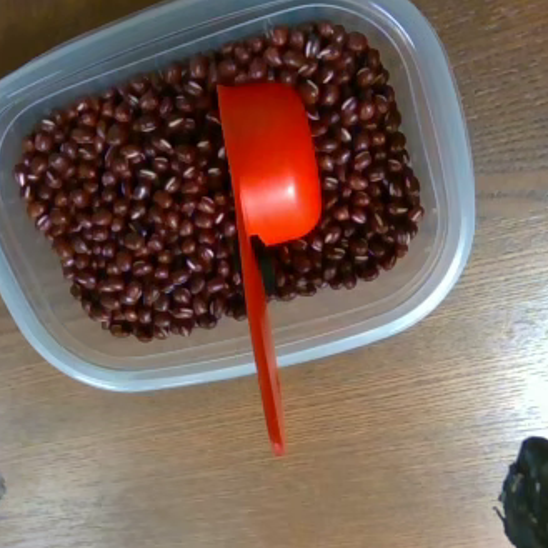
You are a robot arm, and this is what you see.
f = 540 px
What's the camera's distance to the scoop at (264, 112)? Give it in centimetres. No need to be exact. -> 17 cm
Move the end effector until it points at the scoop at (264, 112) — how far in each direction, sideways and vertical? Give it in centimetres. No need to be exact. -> right 0 cm / up 4 cm
